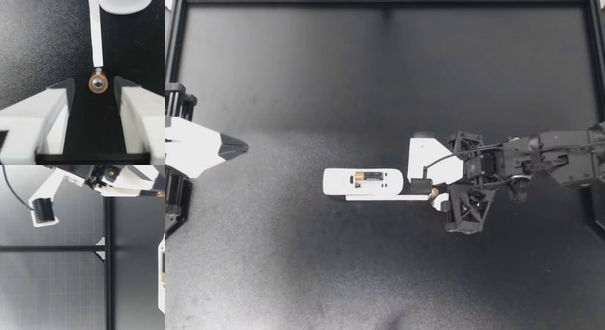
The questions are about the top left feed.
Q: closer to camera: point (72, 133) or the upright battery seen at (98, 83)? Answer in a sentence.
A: Measured from the camera, the closer of point (72, 133) and the upright battery seen at (98, 83) is the upright battery seen at (98, 83).
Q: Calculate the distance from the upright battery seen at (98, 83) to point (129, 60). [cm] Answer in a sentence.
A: The distance from the upright battery seen at (98, 83) to point (129, 60) is 8.7 centimeters.
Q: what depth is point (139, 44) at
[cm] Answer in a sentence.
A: Point (139, 44) has a depth from the camera of 19.6 centimeters.
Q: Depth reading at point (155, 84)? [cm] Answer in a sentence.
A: The range from the camera to point (155, 84) is 20.1 centimeters.
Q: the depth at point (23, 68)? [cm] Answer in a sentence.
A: The z-distance from the camera to point (23, 68) is 20.8 centimeters.
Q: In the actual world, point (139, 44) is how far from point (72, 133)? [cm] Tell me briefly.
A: Straight-line distance, point (139, 44) to point (72, 133): 10.7 centimeters.
